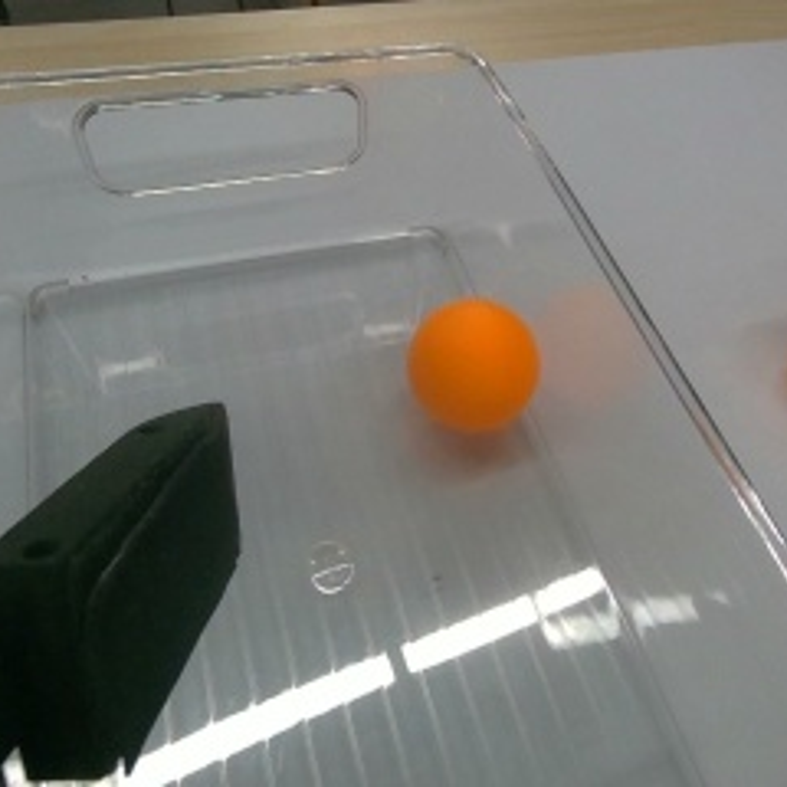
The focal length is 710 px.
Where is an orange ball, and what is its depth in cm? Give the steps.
Location: (473, 352)
Edges: (408, 365), (539, 365)
Size in pixels = 539 − 408 = 131 px
True size ≈ 3.9 cm
Depth = focal length × true size ÷ size in pixels = 710 × 3.9 ÷ 131 = 21.1 cm
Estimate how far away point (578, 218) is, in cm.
18.5
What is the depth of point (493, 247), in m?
0.28
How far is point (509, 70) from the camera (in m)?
0.36
